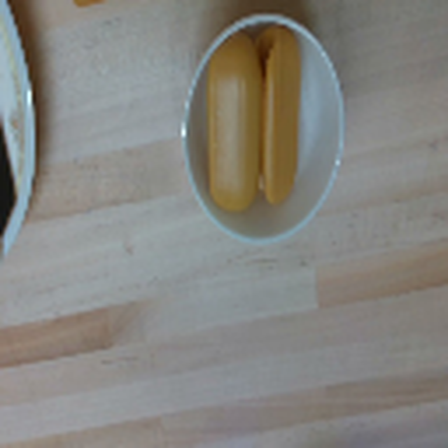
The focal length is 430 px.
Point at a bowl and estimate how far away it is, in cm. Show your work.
Location: (320, 145)
Edge pixels: (183, 129), (341, 129)
Span in the image = 341 - 183 = 158 px
Physical span: about 11.2 cm
Distance from the camera = focal length * physical span / span in the image = 430 * 11.2 / 158 = 30.5 cm
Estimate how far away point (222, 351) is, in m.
0.426
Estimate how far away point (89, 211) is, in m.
0.376
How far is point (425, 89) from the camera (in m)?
0.338
